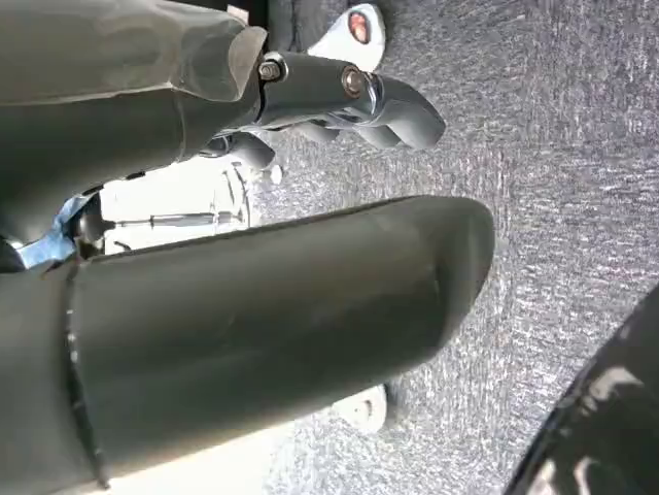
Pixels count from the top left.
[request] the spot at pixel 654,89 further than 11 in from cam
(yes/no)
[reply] yes
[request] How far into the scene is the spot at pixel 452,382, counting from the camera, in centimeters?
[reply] Around 61.8 cm.
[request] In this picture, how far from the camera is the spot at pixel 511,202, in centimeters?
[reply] I'd say 52.9 cm.
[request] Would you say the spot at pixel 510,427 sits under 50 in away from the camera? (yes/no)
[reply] yes
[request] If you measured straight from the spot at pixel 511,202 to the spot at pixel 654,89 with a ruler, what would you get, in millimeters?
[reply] ~175 mm
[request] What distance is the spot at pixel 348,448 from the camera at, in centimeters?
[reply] 83.8 cm, roughly.
